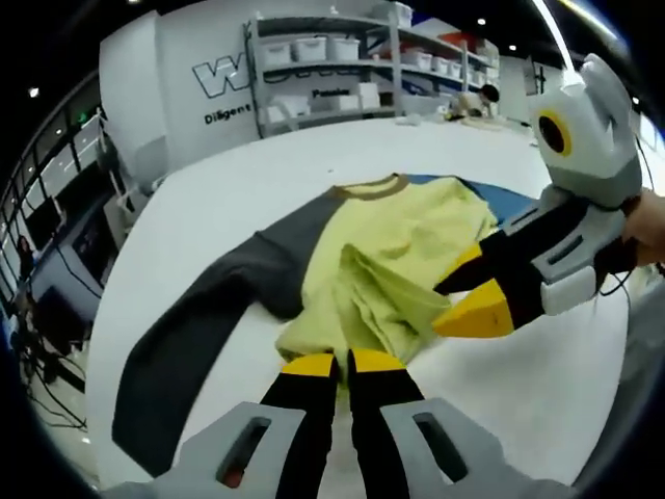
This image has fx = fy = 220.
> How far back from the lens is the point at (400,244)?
The depth is 0.7 ft.
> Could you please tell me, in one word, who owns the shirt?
Unknown
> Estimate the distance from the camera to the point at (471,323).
Its depth is about 0.3 ft.
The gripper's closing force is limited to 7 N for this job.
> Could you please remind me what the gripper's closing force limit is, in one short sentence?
The gripper's closing force is limited to 7 N.
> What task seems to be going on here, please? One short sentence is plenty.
It looks like two grippers are handling a piece of clothing, perhaps to fold it or spread it out.
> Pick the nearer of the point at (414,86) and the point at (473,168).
It looks like the point at (473,168) is nearer.
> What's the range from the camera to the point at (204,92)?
5.1 ft or so.
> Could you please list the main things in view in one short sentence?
I can see a long-sleeved top on a white table, grippers with yellow tips, and metal shelves holding white bins.
